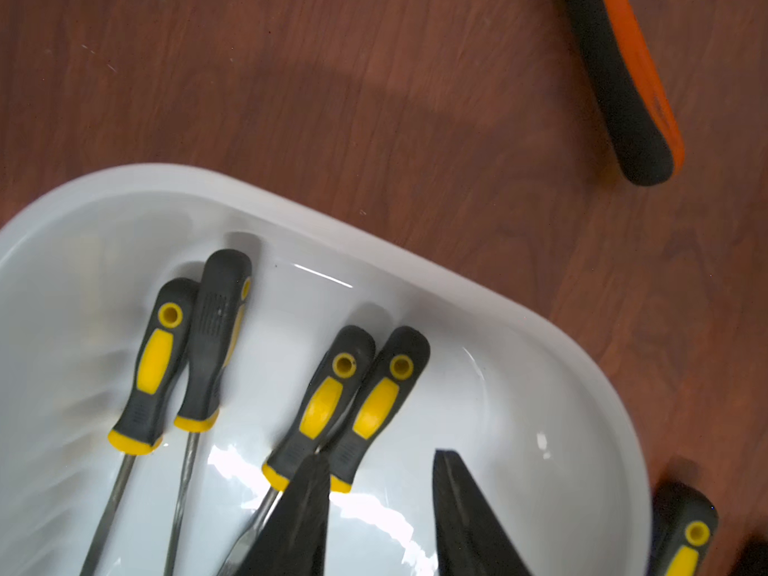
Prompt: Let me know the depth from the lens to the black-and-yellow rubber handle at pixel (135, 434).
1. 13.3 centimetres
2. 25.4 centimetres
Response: 1

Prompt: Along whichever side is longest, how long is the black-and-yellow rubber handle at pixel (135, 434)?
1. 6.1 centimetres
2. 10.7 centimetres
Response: 1

